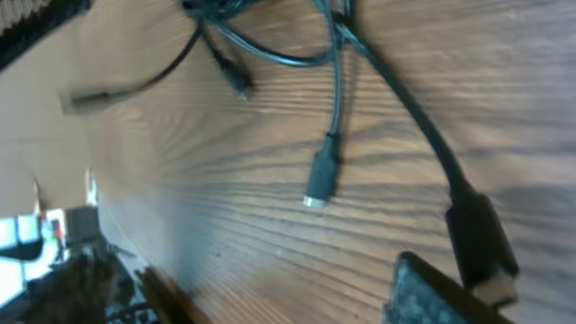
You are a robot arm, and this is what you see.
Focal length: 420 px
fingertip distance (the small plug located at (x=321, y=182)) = 108 millimetres
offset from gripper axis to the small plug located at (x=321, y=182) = 30 millimetres right; 39 millimetres down
